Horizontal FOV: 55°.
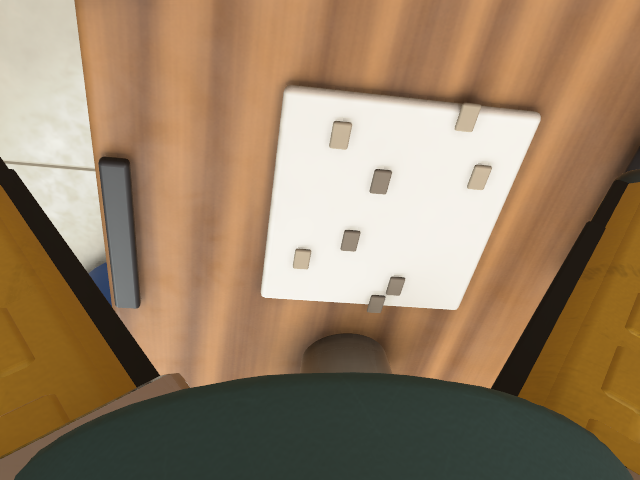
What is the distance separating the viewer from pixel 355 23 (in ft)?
1.04

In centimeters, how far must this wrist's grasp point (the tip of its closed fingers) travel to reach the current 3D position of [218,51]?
23.1

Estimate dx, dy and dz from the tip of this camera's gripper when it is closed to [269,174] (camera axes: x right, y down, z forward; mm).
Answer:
(-28, -33, 261)

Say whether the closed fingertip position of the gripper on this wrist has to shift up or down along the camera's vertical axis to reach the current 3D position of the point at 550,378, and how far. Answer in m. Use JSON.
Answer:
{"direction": "down", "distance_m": 0.024}

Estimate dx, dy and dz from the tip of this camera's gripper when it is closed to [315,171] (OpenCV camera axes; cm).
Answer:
(0.0, -3.4, 25.1)

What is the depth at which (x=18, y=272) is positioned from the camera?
73mm

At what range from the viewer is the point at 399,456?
4.2 centimetres

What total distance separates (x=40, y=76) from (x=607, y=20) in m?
1.17

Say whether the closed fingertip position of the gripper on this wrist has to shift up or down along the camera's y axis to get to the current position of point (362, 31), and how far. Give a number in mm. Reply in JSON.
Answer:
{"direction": "up", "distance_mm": 102}

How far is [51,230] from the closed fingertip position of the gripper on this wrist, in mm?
49

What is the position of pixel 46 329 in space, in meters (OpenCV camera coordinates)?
(-0.030, 0.010, 0.067)

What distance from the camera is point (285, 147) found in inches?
14.04

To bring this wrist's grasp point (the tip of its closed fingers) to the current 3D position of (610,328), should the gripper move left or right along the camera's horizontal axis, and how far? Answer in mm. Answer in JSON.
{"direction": "right", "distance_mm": 41}

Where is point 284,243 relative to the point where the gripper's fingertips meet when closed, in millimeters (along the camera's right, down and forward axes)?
(-21, 10, 289)

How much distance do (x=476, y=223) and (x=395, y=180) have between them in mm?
68

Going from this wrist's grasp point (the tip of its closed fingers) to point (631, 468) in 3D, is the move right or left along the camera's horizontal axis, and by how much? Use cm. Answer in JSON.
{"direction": "right", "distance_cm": 3.6}

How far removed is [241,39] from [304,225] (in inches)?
5.00

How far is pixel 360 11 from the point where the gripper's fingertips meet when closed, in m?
0.23

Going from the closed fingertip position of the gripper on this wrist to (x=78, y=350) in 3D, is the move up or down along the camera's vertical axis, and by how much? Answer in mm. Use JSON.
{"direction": "down", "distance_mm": 19}

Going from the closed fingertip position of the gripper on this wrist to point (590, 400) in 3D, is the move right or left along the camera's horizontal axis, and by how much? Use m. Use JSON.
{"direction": "right", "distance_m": 0.034}
